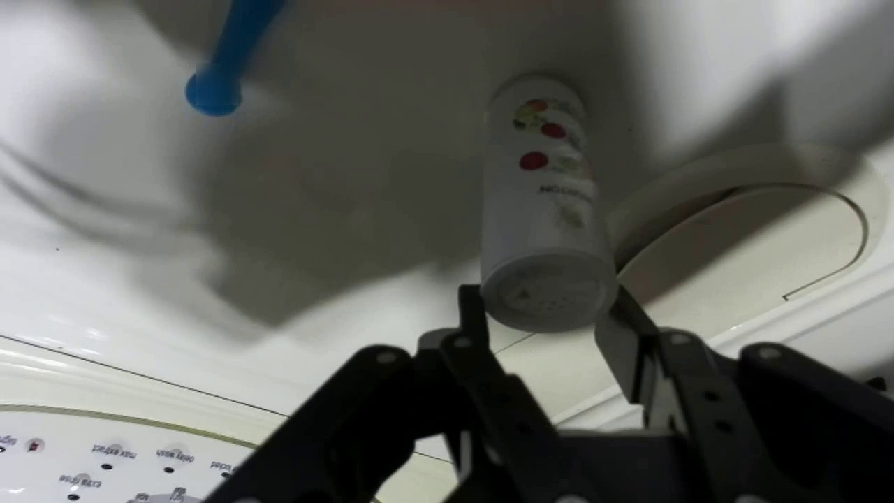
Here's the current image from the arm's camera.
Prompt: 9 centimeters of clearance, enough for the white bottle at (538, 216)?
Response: Yes.

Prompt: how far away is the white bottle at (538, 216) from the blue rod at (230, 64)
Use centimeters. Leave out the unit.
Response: 12.4

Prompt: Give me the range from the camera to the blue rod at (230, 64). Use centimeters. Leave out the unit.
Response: 18.3

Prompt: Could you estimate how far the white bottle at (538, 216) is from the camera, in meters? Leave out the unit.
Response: 0.148

